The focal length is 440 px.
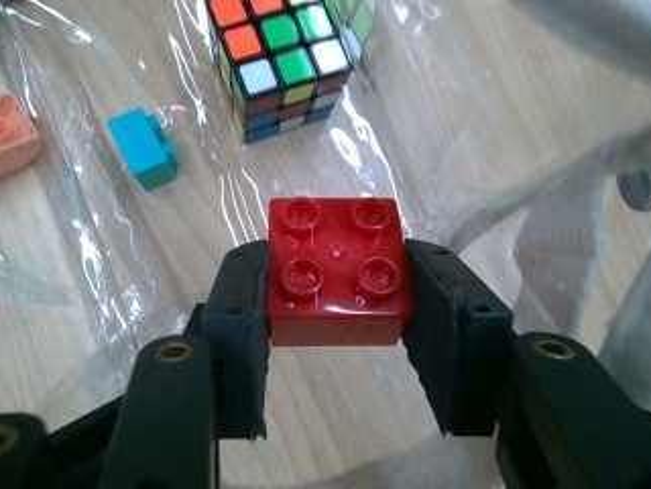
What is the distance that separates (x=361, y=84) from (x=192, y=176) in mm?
118

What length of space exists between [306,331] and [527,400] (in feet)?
0.153

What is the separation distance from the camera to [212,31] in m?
0.214

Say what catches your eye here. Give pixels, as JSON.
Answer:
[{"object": "clear bag", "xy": [123, 253]}]

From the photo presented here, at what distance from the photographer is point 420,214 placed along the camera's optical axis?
0.272 metres

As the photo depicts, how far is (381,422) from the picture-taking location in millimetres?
250

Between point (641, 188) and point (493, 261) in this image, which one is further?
point (641, 188)

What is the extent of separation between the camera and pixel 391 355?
256 millimetres

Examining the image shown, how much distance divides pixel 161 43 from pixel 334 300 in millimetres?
230

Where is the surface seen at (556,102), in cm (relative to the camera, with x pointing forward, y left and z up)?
(30.2, -15.2, 9.4)

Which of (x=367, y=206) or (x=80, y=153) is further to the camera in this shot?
(x=80, y=153)

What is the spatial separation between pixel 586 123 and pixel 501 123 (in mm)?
61

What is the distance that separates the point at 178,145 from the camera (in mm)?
250

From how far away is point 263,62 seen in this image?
20.6cm

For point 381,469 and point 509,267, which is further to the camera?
point 509,267

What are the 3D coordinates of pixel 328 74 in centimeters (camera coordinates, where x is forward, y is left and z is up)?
(21.2, -0.1, 8.1)

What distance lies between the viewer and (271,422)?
0.783 feet

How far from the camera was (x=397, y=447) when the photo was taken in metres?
0.250
